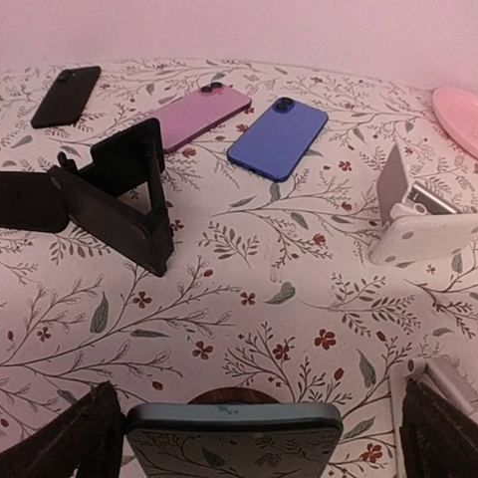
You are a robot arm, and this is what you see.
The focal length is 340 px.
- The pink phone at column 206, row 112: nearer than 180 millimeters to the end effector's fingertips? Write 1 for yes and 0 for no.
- 0
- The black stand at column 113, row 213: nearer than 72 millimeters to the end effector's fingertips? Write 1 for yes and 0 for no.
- 0
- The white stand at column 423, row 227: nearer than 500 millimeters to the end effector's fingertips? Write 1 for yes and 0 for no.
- 1
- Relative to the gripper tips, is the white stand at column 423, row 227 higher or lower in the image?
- higher
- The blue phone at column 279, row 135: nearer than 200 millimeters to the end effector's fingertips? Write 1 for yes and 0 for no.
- 0
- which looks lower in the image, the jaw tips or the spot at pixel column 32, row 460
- the spot at pixel column 32, row 460
